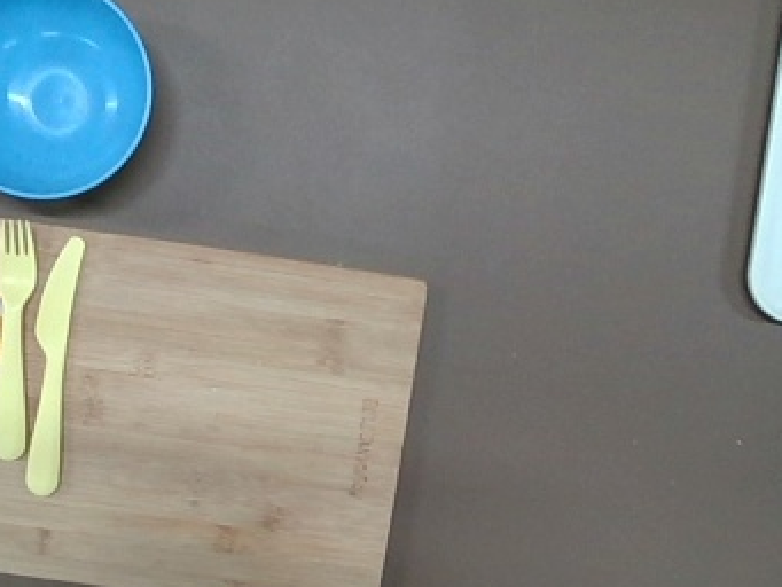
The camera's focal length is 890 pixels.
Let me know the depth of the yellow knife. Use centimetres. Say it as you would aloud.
Fifty-eight centimetres

